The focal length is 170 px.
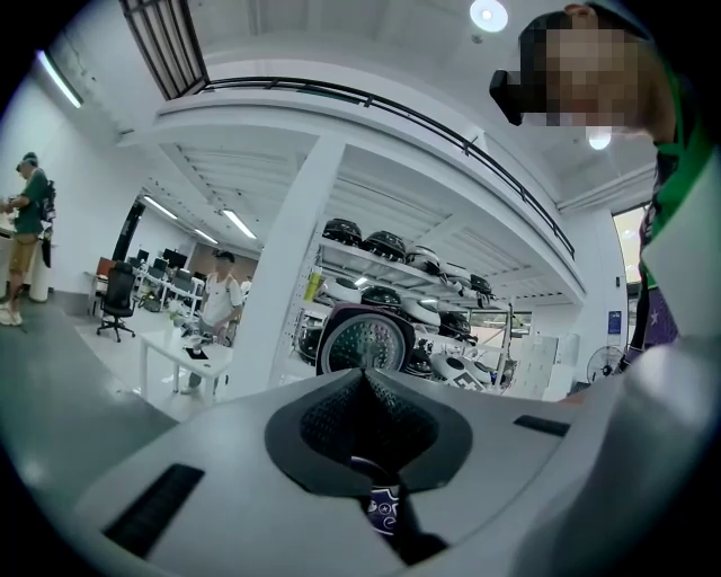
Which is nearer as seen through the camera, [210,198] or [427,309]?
[427,309]

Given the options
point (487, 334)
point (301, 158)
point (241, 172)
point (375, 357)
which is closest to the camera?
point (375, 357)

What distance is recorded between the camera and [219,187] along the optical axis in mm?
2294

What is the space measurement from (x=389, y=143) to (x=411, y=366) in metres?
1.836

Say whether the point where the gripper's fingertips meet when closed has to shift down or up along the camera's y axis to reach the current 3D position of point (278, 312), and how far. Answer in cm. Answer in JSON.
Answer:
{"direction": "down", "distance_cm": 9.1}

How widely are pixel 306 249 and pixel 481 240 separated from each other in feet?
8.154

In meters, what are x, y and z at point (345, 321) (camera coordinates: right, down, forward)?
(-0.038, 0.085, 0.409)

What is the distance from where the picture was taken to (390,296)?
46.90 inches

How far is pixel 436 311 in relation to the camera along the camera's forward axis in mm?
1261

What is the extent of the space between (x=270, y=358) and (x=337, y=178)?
196.2 cm

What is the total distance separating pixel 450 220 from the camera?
1.968 metres

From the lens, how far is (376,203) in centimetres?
214.6

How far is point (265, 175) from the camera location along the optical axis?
193.3cm

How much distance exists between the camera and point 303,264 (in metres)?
1.044

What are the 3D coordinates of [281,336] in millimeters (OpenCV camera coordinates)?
(-487, 302, 968)

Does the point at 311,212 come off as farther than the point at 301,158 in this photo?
No

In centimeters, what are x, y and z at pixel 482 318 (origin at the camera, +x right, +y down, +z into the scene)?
(414.6, 107.1, 506.5)

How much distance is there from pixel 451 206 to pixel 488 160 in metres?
1.413

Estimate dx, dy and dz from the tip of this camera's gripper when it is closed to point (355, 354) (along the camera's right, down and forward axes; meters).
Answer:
(-0.023, 0.125, 0.325)

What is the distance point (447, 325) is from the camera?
1.327m

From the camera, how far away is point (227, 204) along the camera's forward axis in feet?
9.431

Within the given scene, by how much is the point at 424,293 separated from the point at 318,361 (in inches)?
66.95

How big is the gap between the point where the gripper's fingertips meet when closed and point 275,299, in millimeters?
924

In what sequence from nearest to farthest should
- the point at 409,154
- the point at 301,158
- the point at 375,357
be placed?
the point at 375,357 < the point at 409,154 < the point at 301,158

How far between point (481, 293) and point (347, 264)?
1.249 meters

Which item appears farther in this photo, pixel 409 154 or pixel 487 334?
pixel 487 334

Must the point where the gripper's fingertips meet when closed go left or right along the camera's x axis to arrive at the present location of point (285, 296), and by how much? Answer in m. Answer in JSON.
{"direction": "left", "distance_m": 0.431}
